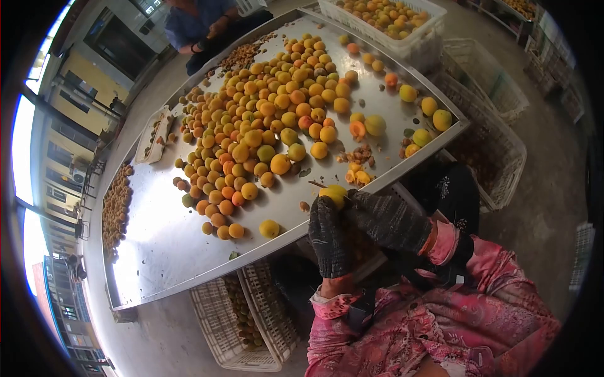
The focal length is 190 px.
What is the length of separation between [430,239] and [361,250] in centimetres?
40.7

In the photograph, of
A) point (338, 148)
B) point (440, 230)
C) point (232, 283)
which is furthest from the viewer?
point (232, 283)

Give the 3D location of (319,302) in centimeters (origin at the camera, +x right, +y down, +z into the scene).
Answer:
(2.1, 19.4, 26.0)

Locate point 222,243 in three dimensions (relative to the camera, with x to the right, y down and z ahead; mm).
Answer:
(-237, 183, 495)

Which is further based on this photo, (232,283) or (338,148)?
(232,283)

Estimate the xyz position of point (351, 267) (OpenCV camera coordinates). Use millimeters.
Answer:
(146, 289, 572)

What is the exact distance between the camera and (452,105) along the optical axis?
356 millimetres

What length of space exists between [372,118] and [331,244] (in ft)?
1.04

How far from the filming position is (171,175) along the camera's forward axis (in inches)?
26.94

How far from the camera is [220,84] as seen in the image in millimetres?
759

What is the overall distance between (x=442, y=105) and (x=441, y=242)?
1.203ft

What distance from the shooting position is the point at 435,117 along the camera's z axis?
37.6 cm

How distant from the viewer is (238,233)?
1.549 ft

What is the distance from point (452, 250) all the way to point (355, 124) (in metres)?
0.35

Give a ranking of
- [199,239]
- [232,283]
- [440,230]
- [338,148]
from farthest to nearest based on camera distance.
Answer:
[232,283] → [199,239] → [338,148] → [440,230]

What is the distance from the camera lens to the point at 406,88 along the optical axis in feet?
1.38

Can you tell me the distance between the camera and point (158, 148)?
0.71 meters

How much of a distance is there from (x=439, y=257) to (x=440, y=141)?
26.4 centimetres

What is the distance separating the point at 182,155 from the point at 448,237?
2.894 feet

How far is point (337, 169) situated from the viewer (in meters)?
0.48

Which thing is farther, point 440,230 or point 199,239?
point 199,239

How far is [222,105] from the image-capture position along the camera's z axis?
636mm
